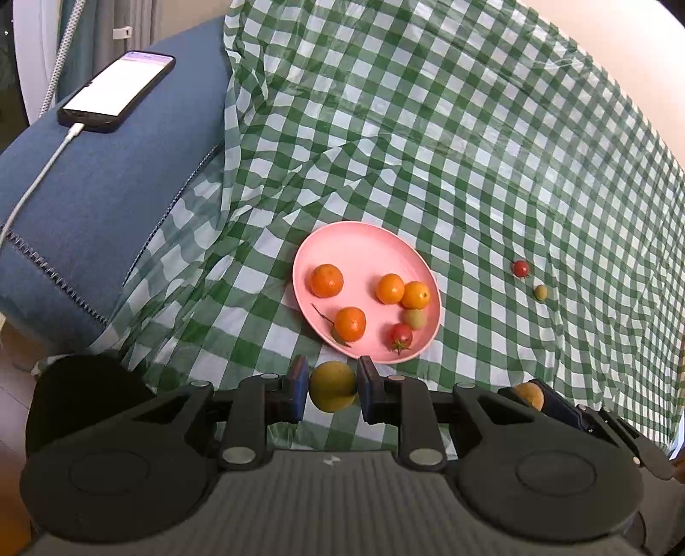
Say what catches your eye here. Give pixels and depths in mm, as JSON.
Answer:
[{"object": "green checked cloth", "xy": [471, 150], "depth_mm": 581}, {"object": "round yellow fruit", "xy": [332, 385], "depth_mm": 136}, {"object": "pink plate", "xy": [368, 240], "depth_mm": 433}]

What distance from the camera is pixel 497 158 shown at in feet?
1.911

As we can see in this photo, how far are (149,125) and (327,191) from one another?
0.280 metres

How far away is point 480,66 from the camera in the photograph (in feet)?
1.588

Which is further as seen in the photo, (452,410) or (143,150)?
(143,150)

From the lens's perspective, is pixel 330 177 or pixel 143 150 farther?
pixel 330 177

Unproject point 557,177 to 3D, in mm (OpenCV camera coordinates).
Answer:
(525, -252, 579)

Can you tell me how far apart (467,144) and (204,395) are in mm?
671

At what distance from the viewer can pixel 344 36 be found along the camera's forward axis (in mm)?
464

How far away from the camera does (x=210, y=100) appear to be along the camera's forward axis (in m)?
0.328

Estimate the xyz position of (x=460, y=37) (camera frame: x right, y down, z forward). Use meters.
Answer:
(0.250, -0.491, 0.450)

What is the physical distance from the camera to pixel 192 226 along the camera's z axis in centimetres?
34.4

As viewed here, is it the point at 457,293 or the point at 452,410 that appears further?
the point at 457,293

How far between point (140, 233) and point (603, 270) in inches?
36.48

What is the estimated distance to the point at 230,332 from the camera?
12.44 inches

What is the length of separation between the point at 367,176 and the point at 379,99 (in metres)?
0.185

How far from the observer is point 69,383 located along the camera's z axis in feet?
0.631

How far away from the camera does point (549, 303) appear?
524 millimetres
